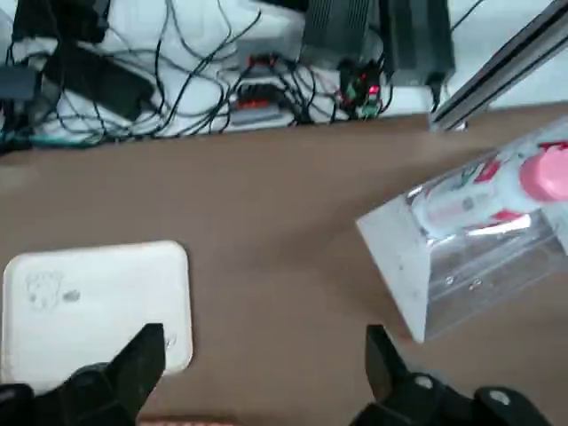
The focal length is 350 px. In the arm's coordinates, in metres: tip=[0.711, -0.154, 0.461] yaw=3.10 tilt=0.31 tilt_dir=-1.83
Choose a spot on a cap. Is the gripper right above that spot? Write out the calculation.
Cap: pixel (545, 170)
Spot straight below the gripper: (267, 293)
Offset right in the image ≈ 0.208 m
Offset up in the image ≈ 0.102 m
Image right, in the arm's axes = (cos(yaw), sin(yaw)) = (cos(3.10), sin(3.10)) = (-0.999, 0.042)
Image up, in the arm's axes = (-sin(yaw), cos(yaw)) = (-0.042, -0.999)
Move = offset right * image right + offset up * image up = 0.208 * (-0.999, 0.042) + 0.102 * (-0.042, -0.999) = (-0.212, -0.093) m
New position = tip + move = (0.711, -0.154) + (-0.212, -0.093) = (0.499, -0.247) m
Length of the move = sqrt((-0.212)^2 + (-0.093)^2) = 0.232 m
Lined up (within 0.02 m)? 0.232 >= 0.02, so no
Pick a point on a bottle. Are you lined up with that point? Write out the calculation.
Bottle: pixel (495, 191)
Spot straight below the gripper: (267, 293)
Offset right in the image ≈ 0.196 m
Offset up in the image ≈ 0.096 m
Image right, in the arm's axes = (cos(yaw), sin(yaw)) = (cos(3.10), sin(3.10)) = (-0.999, 0.042)
Image up, in the arm's axes = (-sin(yaw), cos(yaw)) = (-0.042, -0.999)
Move = offset right * image right + offset up * image up = 0.196 * (-0.999, 0.042) + 0.096 * (-0.042, -0.999) = (-0.200, -0.088) m
New position = tip + move = (0.711, -0.154) + (-0.200, -0.088) = (0.511, -0.242) m
Length of the move = sqrt((-0.200)^2 + (-0.088)^2) = 0.219 m
Lined up (within 0.02 m)? 0.219 >= 0.02, so no
